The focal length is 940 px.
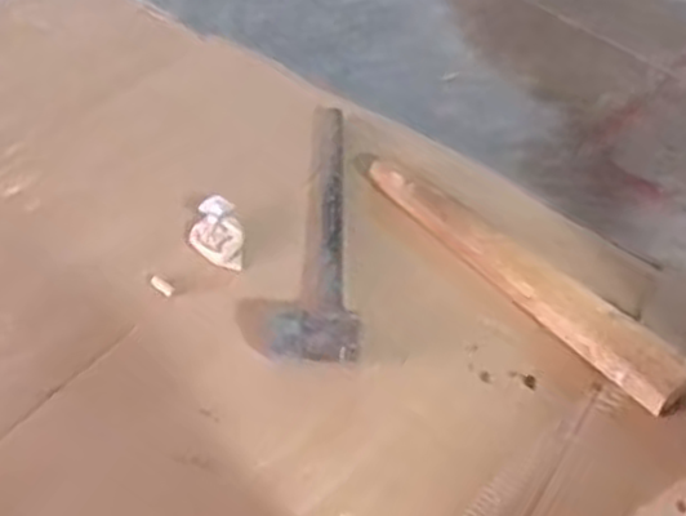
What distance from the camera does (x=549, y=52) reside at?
2.290 metres

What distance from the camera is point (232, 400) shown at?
0.809 metres

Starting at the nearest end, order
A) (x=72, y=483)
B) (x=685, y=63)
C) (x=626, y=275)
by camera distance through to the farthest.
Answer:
(x=72, y=483) < (x=626, y=275) < (x=685, y=63)

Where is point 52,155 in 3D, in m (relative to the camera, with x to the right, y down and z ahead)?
(-0.314, -0.111, 1.007)

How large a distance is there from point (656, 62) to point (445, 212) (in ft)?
5.129

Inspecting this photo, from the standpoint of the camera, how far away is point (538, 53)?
2.281 metres

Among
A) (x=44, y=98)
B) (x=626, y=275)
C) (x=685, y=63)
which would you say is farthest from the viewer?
(x=685, y=63)

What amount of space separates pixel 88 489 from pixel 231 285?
0.232m

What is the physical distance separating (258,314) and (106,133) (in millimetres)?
298

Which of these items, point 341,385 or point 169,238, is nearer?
point 341,385

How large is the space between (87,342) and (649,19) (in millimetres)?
1934

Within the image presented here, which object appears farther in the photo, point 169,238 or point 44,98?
point 44,98

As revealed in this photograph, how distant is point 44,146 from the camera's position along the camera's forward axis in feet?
3.342

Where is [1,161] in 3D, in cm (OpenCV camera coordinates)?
(-36.8, -10.4, 100.3)

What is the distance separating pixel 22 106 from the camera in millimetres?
1057

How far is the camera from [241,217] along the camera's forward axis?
943 millimetres

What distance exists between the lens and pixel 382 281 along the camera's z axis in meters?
0.866

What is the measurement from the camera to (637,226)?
1.911 m

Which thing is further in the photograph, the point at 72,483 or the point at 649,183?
the point at 649,183

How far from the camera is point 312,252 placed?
0.905m

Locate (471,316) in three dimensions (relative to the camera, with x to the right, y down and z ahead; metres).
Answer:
(0.116, 0.053, 0.848)

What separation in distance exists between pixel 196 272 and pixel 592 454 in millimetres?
396

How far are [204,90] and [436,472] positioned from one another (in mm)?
541
